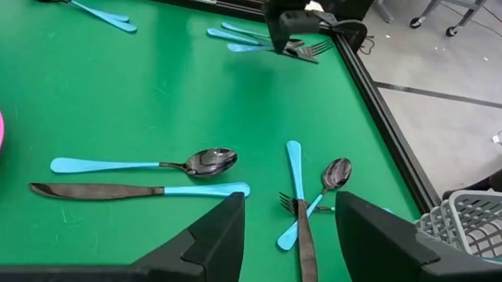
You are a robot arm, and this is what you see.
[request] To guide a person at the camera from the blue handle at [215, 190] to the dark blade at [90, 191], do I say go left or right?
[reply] left
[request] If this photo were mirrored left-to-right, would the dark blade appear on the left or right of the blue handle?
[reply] right
